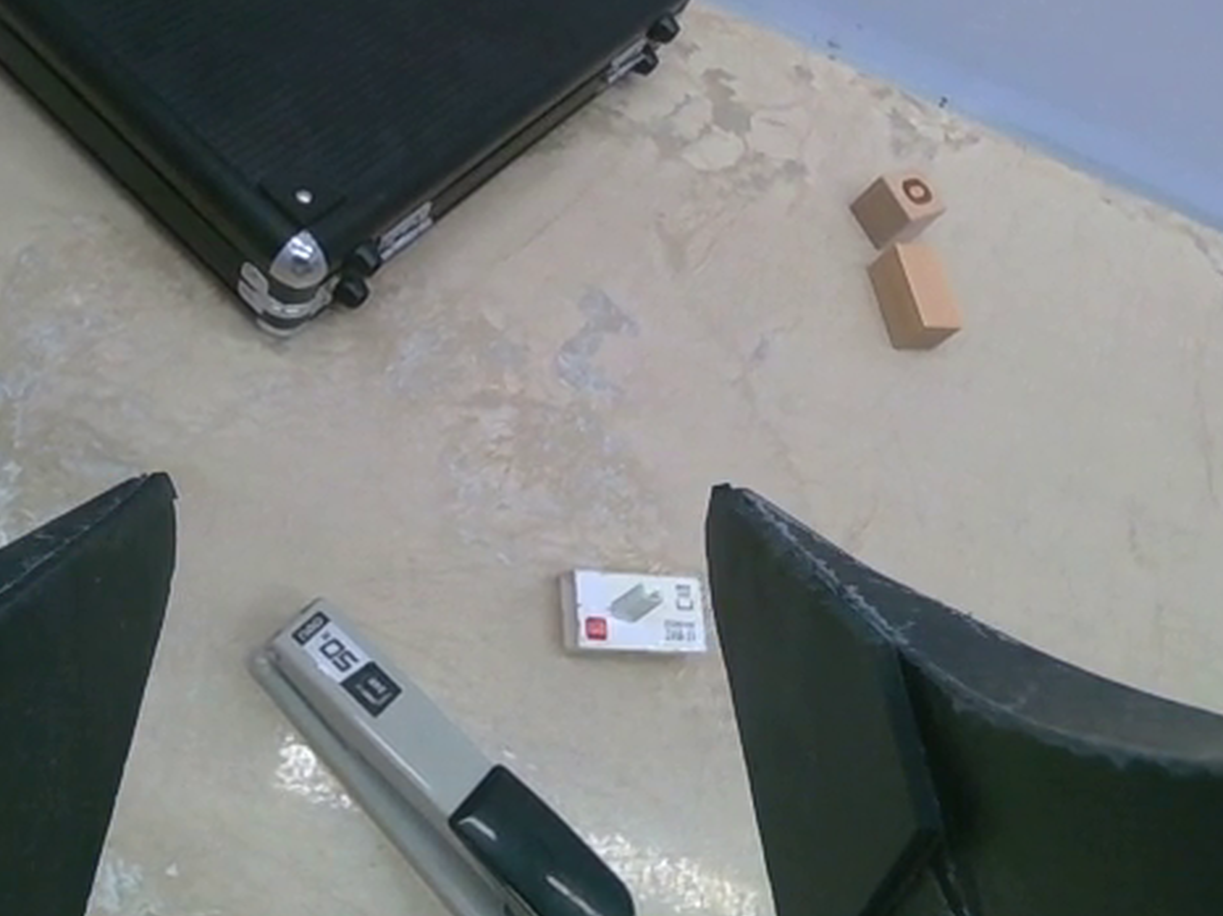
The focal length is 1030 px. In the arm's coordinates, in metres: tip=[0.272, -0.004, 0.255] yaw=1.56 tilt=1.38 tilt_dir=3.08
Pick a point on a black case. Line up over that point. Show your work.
Black case: pixel (313, 11)
Spot straight below the gripper: (260, 753)
Gap right in the picture ≈ -0.017 m, after correcting for the viewing angle (in raw pixels, the point is right of the landing spot)
Gap up in the picture ≈ 0.285 m
Picture right, in the arm's axes = (cos(yaw), sin(yaw)) = (cos(1.56), sin(1.56)) = (0.011, 1.000)
Picture up, in the arm's axes = (-sin(yaw), cos(yaw)) = (-1.000, 0.011)
Move = gap right × picture right + gap up × picture up = -0.017 × (0.011, 1.000) + 0.285 × (-1.000, 0.011) = (-0.285, -0.014) m
Target = tip + move = (0.272, -0.004) + (-0.285, -0.014) = (-0.013, -0.018) m
Distance to move = √((-0.285)² + (-0.014)²) = 0.285 m
Lined up already (within 0.02 m)? 0.285 ≥ 0.02, so no
